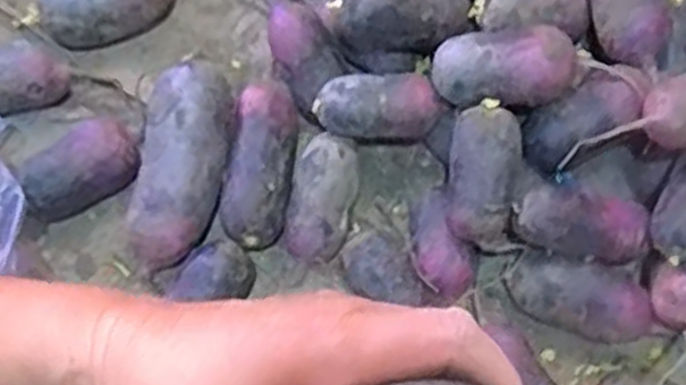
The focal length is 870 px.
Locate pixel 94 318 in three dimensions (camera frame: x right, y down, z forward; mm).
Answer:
(-81, 41, 284)

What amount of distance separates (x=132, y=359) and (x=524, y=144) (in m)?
0.560

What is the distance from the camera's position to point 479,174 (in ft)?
2.460

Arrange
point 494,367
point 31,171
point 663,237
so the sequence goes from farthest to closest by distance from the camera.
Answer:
point 31,171 → point 663,237 → point 494,367

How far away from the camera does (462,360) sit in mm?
256

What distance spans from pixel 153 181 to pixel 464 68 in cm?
29.1

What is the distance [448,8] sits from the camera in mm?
783

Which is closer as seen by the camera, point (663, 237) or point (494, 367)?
point (494, 367)

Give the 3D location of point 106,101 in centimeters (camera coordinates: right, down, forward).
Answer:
(-23.6, -9.0, 87.5)

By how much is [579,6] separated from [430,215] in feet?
0.756

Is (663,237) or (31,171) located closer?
(663,237)

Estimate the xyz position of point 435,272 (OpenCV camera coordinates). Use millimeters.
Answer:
(84, 72, 782)

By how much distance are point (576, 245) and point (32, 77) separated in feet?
1.690

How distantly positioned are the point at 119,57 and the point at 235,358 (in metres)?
0.671

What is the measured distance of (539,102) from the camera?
76.3 cm

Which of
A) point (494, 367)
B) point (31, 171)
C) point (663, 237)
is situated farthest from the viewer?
point (31, 171)

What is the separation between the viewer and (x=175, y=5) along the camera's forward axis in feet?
2.946

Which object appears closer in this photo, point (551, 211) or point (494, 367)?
point (494, 367)

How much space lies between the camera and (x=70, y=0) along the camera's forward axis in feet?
2.678

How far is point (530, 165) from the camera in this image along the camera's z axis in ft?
2.571

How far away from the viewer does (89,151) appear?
788 mm

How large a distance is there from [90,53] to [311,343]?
2.242ft

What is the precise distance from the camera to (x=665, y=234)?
721mm
